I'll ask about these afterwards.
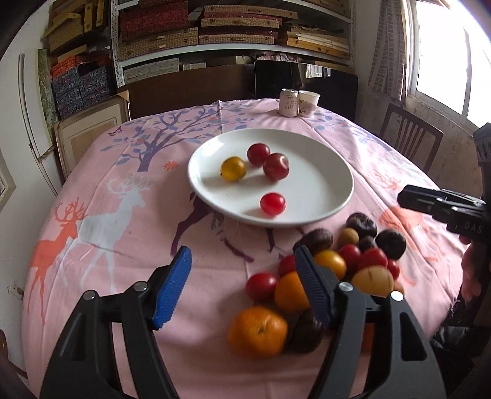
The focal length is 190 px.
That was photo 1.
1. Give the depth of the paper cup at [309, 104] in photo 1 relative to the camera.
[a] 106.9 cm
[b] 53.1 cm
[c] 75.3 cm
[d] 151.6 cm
b
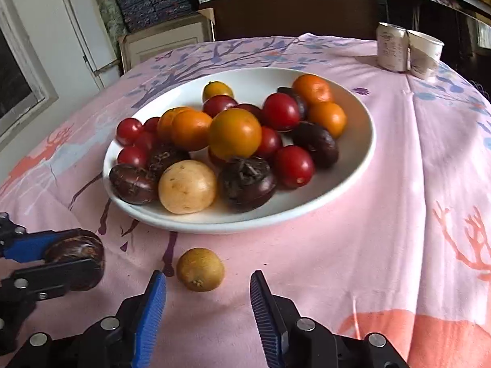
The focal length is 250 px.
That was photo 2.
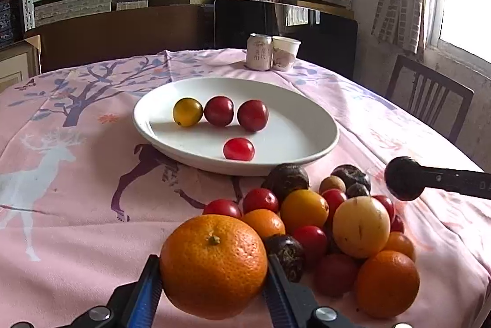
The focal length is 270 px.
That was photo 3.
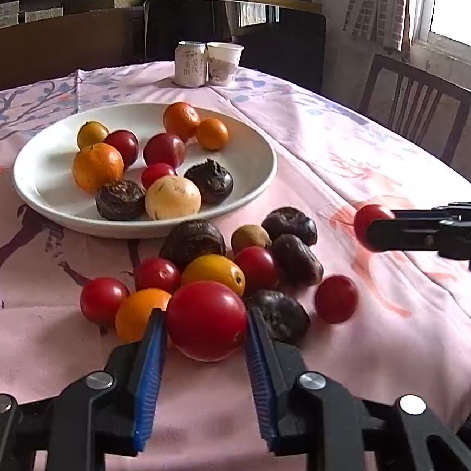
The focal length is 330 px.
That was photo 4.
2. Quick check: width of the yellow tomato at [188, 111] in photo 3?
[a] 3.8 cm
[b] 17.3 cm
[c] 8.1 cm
a
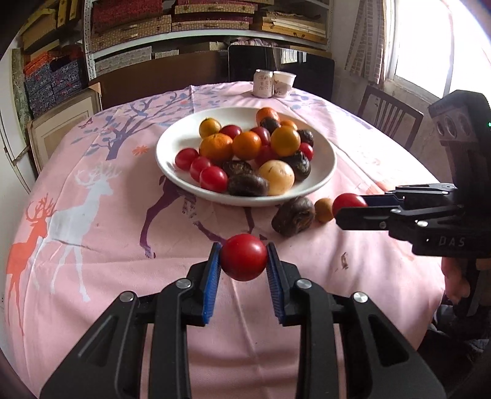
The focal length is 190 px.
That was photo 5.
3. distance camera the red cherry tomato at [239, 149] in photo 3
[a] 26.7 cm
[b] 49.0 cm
a
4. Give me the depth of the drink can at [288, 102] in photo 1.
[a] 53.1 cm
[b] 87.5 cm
a
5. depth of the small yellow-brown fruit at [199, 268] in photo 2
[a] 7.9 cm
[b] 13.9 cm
b
